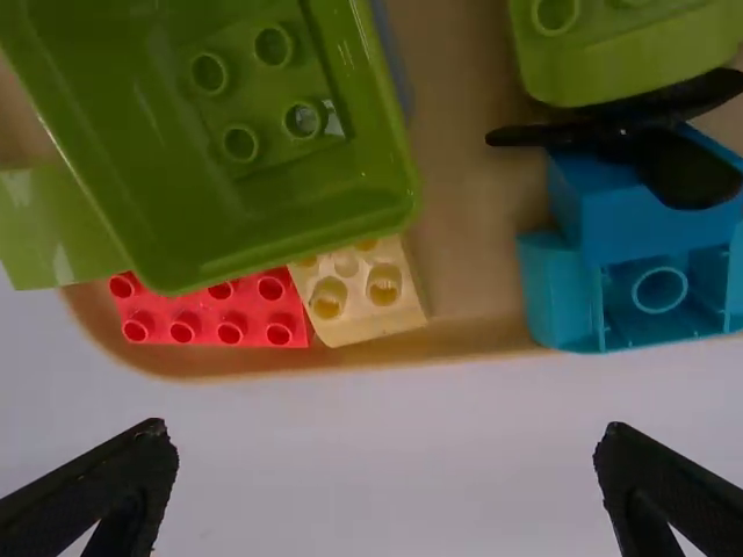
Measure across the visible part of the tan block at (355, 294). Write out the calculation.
Actual size ≈ 3.2 cm
Edge pixels: (305, 309), (413, 279)
Apparent size = √((413 - 305)² + (309 - 279)²) = 112 px
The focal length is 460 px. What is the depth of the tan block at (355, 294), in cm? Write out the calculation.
Distance = focal length · actual size / apparent size = 460 · 3.2 / 112 = 13.1 cm
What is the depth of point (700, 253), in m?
0.11
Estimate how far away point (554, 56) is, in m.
0.09
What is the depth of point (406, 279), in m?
0.13
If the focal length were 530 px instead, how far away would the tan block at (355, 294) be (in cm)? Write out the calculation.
Distance = focal length · actual size / apparent size = 530 · 3.2 / 112 = 15.1 cm
